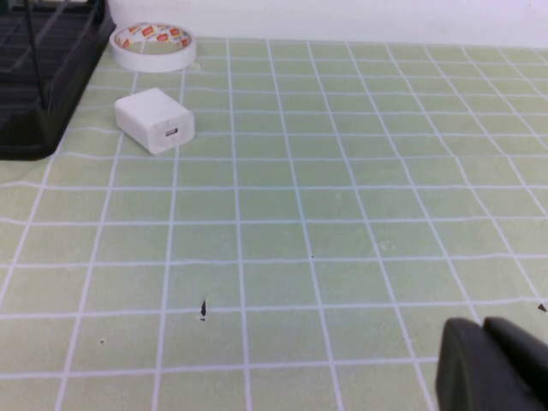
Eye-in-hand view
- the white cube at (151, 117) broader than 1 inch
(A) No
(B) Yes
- (B)
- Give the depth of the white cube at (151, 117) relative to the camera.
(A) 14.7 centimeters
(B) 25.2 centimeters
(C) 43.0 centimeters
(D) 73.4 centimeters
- (C)
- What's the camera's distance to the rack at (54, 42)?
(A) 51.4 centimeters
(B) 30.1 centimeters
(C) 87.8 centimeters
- (A)
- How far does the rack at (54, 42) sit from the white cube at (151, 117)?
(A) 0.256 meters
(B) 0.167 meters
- (B)
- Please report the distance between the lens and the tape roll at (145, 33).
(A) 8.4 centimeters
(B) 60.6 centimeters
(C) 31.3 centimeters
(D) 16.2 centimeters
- (B)
